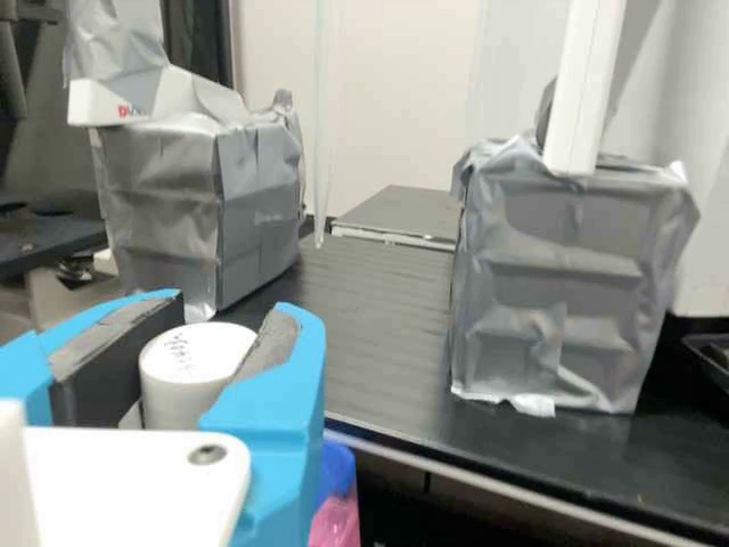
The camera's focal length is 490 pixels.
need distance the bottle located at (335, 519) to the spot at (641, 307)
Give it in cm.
15.9
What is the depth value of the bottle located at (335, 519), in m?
0.203
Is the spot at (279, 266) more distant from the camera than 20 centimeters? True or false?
True
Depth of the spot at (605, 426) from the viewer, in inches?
9.0
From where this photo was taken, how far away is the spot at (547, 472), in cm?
20.1
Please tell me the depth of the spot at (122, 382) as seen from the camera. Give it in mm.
109
